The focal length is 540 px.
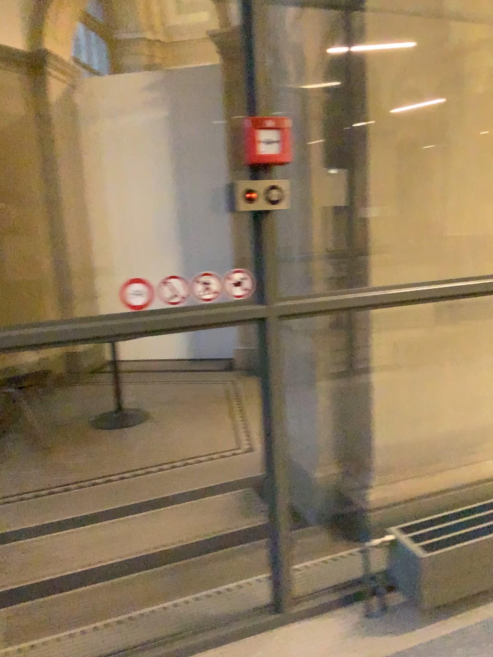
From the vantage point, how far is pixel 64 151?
5.04ft

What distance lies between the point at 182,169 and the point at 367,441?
1532 millimetres

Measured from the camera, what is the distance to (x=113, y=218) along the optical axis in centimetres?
160

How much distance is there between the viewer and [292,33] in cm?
239

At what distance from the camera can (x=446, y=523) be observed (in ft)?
6.62

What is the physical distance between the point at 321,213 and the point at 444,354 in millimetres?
914

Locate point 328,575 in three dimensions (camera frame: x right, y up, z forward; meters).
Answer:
(0.32, -0.97, 2.09)

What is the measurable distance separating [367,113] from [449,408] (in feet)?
4.74

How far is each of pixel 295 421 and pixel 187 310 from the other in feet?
2.75

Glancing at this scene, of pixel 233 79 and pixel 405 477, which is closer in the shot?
pixel 233 79

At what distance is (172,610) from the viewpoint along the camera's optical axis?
2.04 meters

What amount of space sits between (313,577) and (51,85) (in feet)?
6.25

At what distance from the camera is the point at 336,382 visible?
8.25ft

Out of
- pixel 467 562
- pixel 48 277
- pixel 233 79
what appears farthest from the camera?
pixel 467 562

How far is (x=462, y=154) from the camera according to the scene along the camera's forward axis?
8.20ft

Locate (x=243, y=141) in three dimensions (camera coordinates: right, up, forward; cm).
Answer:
(0, 55, 166)

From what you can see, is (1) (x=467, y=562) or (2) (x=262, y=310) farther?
(1) (x=467, y=562)

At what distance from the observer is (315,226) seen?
8.14ft

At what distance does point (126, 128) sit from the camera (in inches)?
62.8

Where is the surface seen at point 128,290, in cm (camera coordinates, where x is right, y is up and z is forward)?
(-35, 9, 163)

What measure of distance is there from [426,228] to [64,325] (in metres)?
1.69

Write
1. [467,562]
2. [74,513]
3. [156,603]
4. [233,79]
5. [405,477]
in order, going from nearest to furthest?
[233,79]
[467,562]
[156,603]
[74,513]
[405,477]

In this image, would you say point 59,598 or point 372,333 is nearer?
point 59,598
